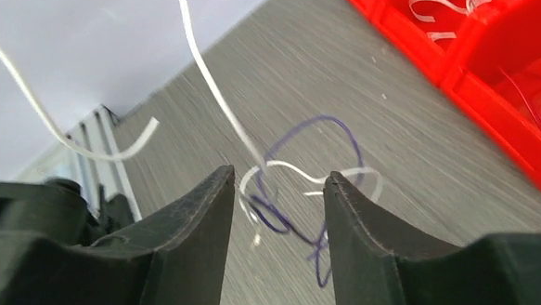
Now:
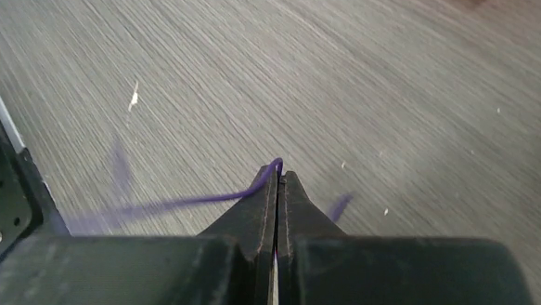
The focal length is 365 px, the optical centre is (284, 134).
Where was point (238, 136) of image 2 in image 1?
hidden
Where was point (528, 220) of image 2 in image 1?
out of view
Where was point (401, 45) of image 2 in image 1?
[489, 226]
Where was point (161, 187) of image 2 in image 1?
out of view
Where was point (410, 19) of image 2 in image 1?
[495, 205]
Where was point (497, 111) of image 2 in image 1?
out of view
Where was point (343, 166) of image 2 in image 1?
out of view
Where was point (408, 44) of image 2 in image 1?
[495, 226]
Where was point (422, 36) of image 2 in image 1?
[507, 221]
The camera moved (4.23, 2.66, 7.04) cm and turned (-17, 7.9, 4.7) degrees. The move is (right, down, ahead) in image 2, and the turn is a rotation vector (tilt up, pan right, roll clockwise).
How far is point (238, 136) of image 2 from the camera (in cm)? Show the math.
Same point in image 1: hidden, so can't triangulate
Depth ~ 23.4 cm
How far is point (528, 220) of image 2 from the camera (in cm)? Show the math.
Same point in image 1: out of view, so can't triangulate
Depth ~ 17.0 cm
